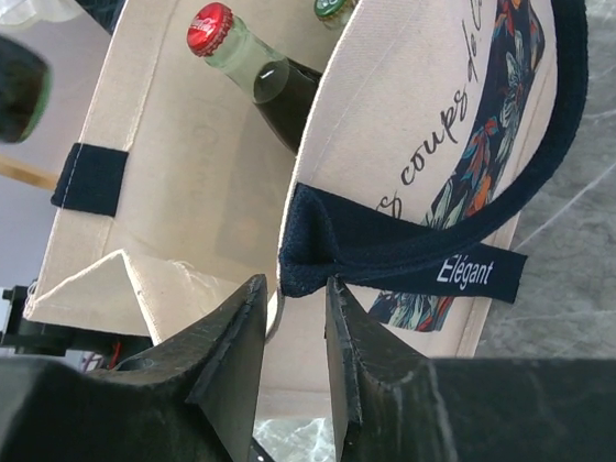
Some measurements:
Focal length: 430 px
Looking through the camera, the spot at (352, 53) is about 14 cm away.
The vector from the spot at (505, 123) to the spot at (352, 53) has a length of 13 cm.
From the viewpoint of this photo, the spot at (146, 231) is 26 cm away.
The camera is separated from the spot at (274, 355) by 17 cm.
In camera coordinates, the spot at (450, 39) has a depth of 17 cm.
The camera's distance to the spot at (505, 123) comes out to 23 cm.
